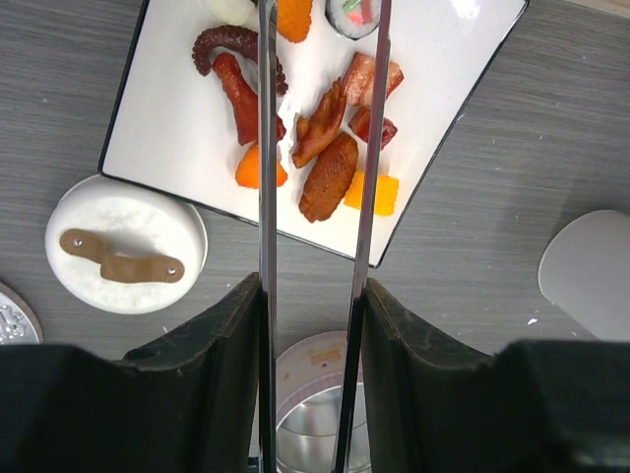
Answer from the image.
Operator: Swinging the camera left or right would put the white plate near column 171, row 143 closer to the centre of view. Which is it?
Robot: left
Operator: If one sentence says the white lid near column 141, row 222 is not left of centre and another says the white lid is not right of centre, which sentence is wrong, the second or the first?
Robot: the first
